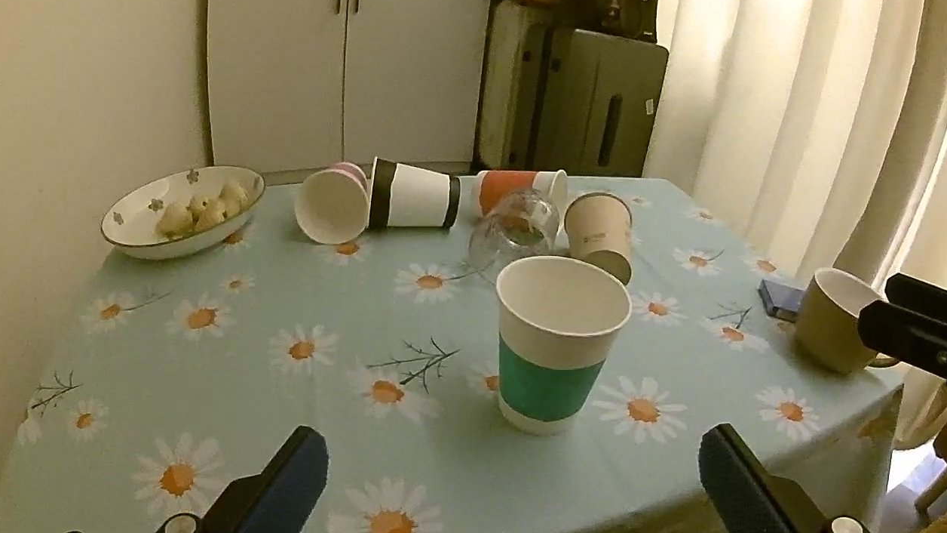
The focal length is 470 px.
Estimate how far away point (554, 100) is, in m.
1.268
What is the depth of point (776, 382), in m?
0.348
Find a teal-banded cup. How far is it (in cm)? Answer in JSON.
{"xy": [558, 346], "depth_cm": 22.9}
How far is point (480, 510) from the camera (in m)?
0.232
